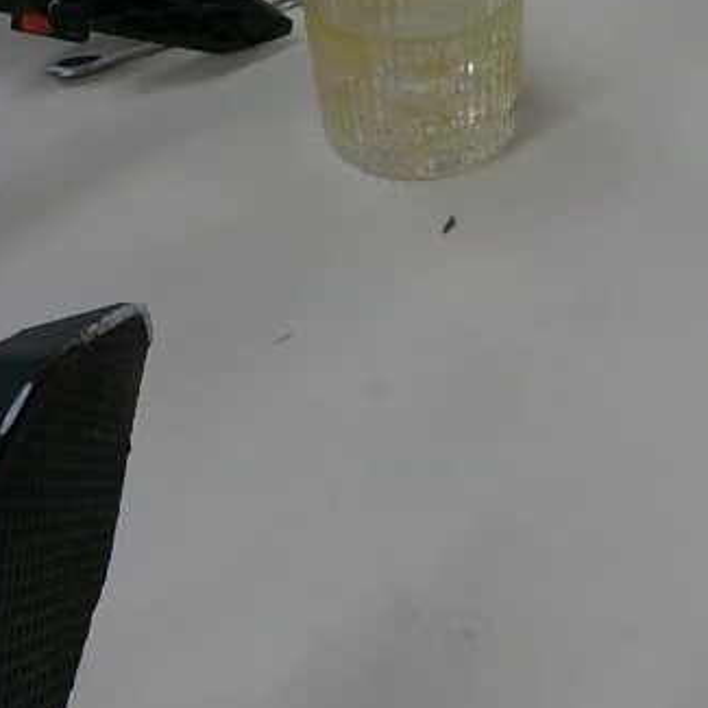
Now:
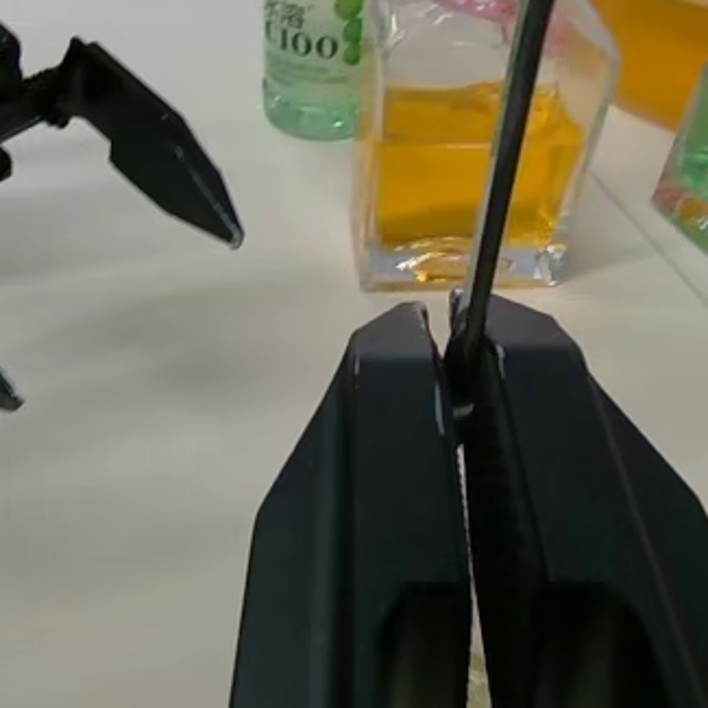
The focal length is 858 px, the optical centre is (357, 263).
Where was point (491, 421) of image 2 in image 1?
on the gripper
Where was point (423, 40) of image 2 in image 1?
out of view
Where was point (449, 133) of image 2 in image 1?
out of view
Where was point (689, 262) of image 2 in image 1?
out of view
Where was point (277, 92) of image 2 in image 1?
out of view
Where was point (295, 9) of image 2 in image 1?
out of view
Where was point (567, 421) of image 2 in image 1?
on the gripper
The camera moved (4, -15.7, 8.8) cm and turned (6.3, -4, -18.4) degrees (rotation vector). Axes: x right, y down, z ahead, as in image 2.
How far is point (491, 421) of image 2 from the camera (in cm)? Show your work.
Same point in image 1: it moves with the camera, so can't triangulate
Estimated depth ≈ 7.4 cm
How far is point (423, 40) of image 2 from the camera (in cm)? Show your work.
Same point in image 1: out of view, so can't triangulate
Estimated depth ≈ 32.2 cm
